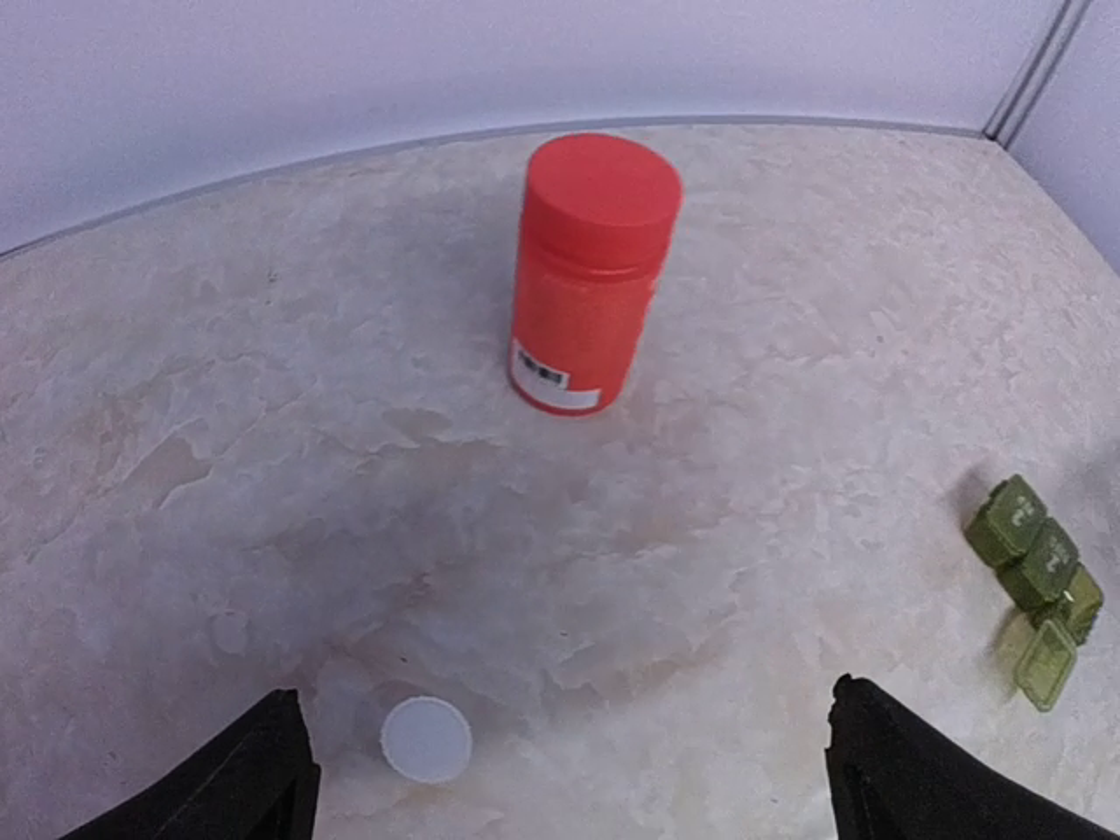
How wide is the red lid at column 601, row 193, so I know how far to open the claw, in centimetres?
I'd put it at 5 centimetres.
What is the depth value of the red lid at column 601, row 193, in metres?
Looks like 0.18 metres.
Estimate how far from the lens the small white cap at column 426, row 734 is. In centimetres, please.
Looks like 18 centimetres.
